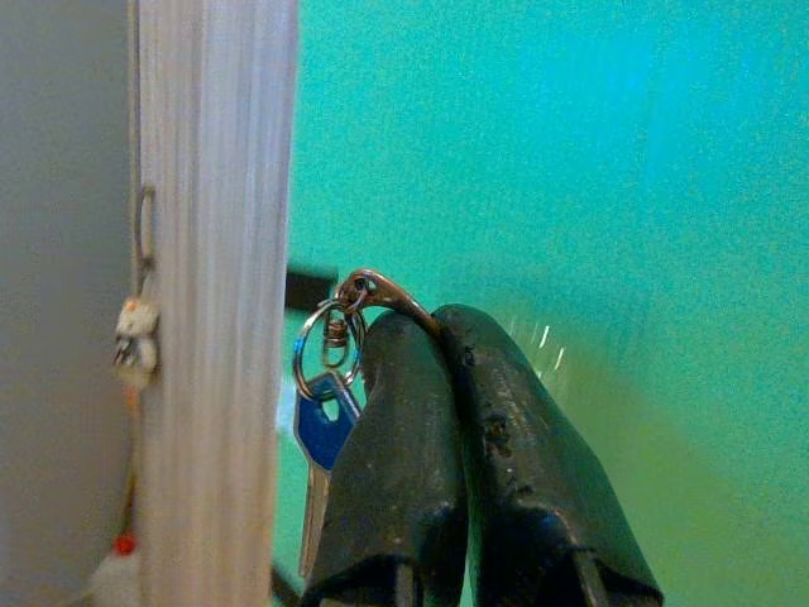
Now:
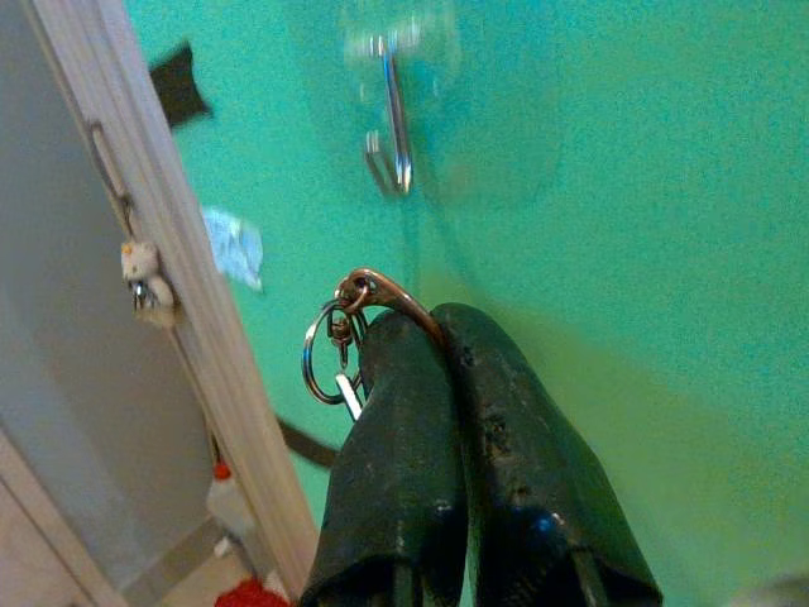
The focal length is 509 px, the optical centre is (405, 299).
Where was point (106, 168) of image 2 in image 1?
[142, 229]
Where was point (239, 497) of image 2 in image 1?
[131, 580]
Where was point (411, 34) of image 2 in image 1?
hidden
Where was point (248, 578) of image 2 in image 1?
out of view
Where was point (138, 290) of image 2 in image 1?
[124, 346]
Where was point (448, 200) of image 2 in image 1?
hidden
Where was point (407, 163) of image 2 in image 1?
hidden
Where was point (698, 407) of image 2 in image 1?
out of view
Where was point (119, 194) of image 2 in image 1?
[144, 255]
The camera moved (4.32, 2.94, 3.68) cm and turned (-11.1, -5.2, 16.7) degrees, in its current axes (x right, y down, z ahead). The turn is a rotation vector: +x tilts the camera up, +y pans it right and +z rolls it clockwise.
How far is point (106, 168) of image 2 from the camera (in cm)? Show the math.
Same point in image 1: (142, 229)
Lens distortion: small
Without the rotation = (142, 229) rotated by (11.1, 5.2, -16.7) degrees = (168, 204)
Disparity in x = 168 − 106 = 62 px
Pixels from centre = 168 − 405 = -237 px
Depth = (focal length × move right − pixels from centre × move ahead) / disparity = (509 × 4.32 − (-237) × 3.68) / 62 = (2198.88 − (-872.16)) / 62 = 3071.04 / 62 = 49.5 cm
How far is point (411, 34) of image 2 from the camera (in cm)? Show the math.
Same point in image 1: hidden, so can't triangulate
Depth ≈ 9.8 cm
